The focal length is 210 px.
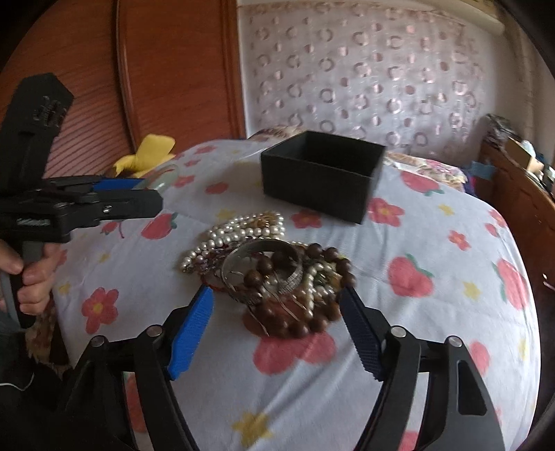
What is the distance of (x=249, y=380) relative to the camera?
111mm

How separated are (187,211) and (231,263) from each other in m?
0.126

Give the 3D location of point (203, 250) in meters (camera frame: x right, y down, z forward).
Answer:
(-0.068, 0.016, 0.192)

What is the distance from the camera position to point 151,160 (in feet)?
1.973

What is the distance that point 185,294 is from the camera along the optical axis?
0.163m

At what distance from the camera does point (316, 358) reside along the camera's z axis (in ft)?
0.397

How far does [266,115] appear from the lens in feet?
6.681

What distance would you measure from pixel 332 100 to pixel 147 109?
5.362ft

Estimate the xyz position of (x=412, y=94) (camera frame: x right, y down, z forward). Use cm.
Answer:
(119.1, -121.9, 128.2)

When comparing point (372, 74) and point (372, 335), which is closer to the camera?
point (372, 335)

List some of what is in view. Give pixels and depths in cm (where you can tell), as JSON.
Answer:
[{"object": "pearl necklace", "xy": [235, 228]}, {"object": "black open box", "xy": [312, 190], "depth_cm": 22.2}, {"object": "brown bead bracelet", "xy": [312, 322]}, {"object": "wooden wardrobe", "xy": [173, 68], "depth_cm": 68.7}, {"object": "silver bangle", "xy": [264, 274]}]

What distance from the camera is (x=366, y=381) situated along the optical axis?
0.341 feet

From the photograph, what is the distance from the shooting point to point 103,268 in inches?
7.22

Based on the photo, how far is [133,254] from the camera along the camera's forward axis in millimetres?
199

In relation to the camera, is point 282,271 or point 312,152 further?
point 312,152

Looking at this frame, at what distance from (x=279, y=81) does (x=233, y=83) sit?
0.935 metres

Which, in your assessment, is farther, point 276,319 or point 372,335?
point 276,319

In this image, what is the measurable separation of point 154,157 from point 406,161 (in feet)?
4.097
